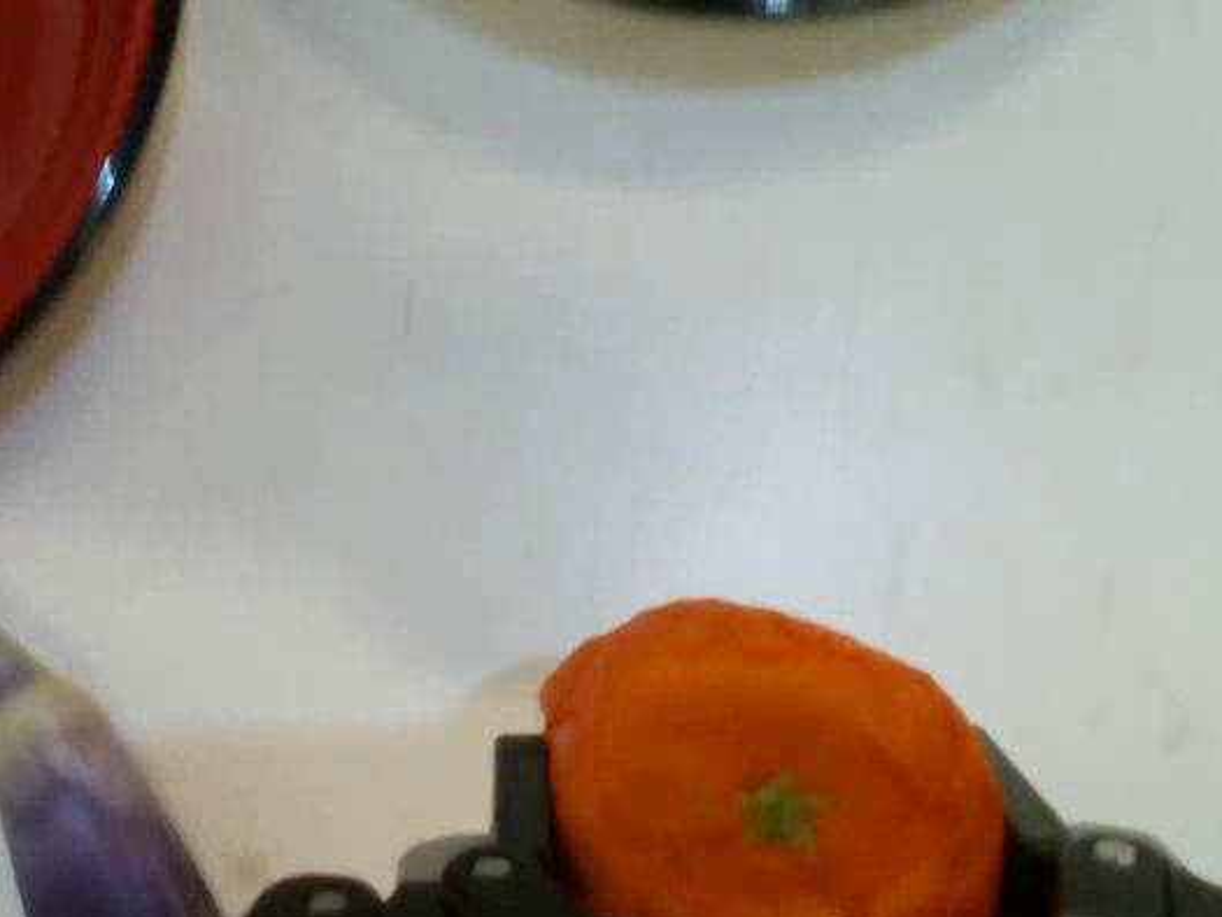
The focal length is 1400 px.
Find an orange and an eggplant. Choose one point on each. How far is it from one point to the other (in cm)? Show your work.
Orange: at (776, 801), depth ≈ 15.1 cm
Eggplant: at (87, 864), depth ≈ 25.6 cm
Offset in the image plane ≈ 10.7 cm
Depth offset = 25.6 − 15.1 = 10.5 cm
Total distance = √(offset in the image plane² + depth offset²) = √(10.7² + 10.5²) = 15.0 cm
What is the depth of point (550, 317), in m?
0.29
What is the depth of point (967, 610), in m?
0.29
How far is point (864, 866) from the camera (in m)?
0.15
